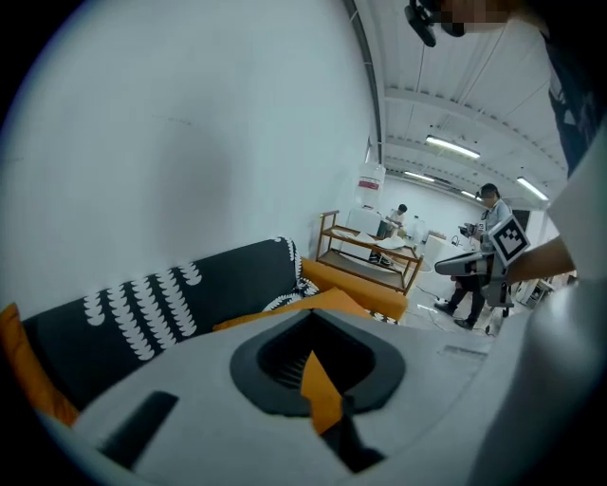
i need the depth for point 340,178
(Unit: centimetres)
130.2
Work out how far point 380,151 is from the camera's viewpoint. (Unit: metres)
3.615
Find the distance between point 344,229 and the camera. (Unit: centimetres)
114.0
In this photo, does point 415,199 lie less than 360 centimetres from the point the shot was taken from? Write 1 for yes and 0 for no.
0
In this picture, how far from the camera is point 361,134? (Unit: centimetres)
157.2
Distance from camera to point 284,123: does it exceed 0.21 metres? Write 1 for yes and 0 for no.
1
